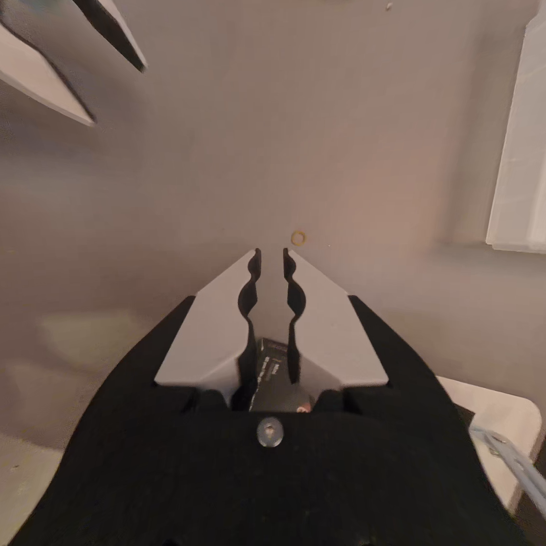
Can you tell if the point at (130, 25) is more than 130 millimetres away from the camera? Yes.
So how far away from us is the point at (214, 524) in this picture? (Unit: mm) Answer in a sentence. From the viewpoint of this photo, the point at (214, 524) is 38 millimetres away.
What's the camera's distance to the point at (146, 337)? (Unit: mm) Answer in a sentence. Seen from the camera, the point at (146, 337) lies at a depth of 76 millimetres.
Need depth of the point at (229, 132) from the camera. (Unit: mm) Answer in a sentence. Along the camera's viewing axis, the point at (229, 132) is 193 millimetres out.
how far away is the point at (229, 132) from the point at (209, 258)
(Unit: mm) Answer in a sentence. The straight-line distance between the point at (209, 258) and the point at (229, 132) is 108 millimetres.
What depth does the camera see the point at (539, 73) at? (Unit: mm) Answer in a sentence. The distance between the lens and the point at (539, 73) is 175 millimetres.
